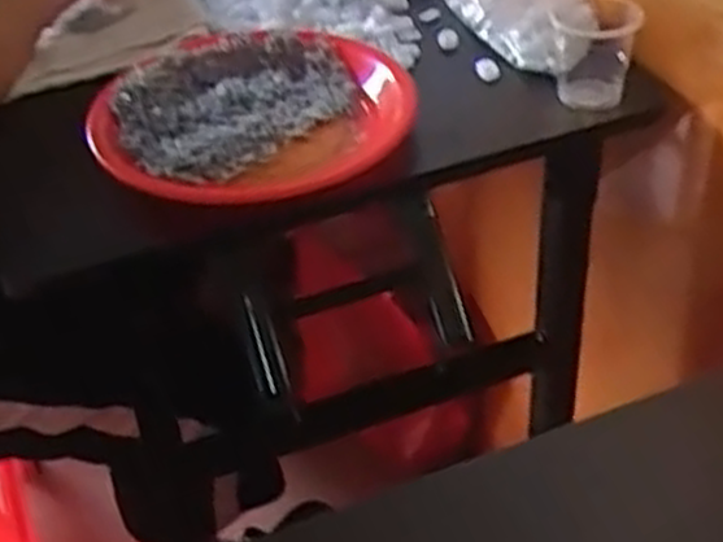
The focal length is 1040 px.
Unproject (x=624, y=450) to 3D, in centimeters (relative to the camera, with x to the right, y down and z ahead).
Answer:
(13.5, 9.2, 53.9)

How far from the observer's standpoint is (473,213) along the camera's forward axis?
128.9 centimetres

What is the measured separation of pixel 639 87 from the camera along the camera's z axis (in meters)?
0.782

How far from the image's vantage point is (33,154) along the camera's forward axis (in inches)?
29.87

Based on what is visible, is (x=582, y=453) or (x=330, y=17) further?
(x=330, y=17)

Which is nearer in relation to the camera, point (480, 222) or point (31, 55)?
point (31, 55)

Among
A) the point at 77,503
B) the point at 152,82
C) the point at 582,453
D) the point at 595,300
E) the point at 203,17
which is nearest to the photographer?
the point at 582,453

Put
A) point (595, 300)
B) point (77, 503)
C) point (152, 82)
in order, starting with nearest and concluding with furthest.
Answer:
point (152, 82) → point (595, 300) → point (77, 503)

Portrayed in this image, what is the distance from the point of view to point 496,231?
1.311 meters

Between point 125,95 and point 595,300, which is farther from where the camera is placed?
point 595,300

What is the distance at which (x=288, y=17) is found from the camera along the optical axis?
905 mm

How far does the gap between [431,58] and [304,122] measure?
15.2 centimetres

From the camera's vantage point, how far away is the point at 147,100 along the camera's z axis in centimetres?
79.4

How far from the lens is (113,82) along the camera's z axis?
0.825 m

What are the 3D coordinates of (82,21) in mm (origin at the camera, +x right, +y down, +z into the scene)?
(-259, -232, 954)

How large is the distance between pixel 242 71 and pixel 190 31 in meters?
0.096

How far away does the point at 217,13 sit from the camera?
37.49 inches

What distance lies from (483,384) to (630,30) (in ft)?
1.104

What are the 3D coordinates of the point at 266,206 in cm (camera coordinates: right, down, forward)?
(-6.4, -4.3, 69.7)

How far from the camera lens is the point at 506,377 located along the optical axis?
0.940 metres

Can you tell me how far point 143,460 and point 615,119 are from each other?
52.5 centimetres

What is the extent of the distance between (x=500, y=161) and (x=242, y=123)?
7.70 inches

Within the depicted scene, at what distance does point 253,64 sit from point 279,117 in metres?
0.057
